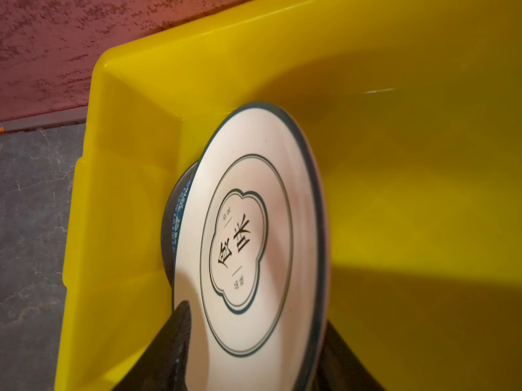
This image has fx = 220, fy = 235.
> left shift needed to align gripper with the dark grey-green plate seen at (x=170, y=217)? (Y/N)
Y
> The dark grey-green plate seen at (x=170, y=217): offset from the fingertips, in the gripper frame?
left 7.1 cm, down 2.7 cm and forward 11.6 cm
